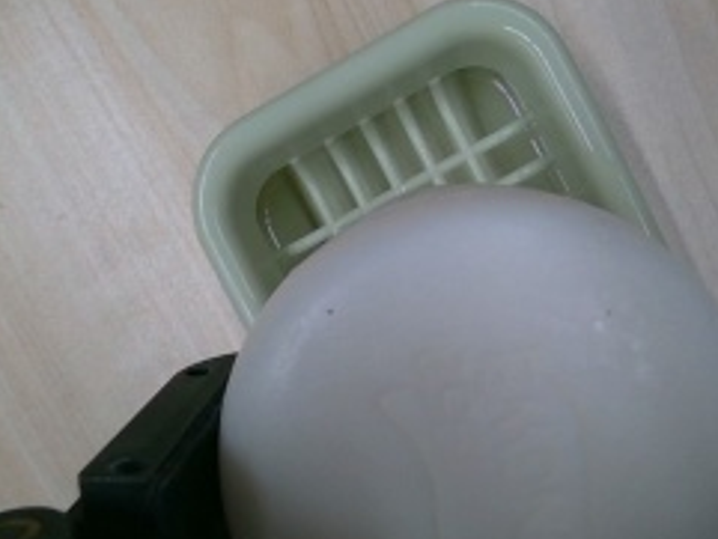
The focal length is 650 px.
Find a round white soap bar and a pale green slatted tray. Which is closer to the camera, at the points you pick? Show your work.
Round white soap bar: at (493, 433), depth ≈ 6.7 cm
Pale green slatted tray: at (454, 105), depth ≈ 14.5 cm
Compare the depths: 6.7 < 14.5
Answer: round white soap bar
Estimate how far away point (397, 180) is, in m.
0.15
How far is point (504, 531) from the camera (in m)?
0.07
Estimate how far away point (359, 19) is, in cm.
15.8
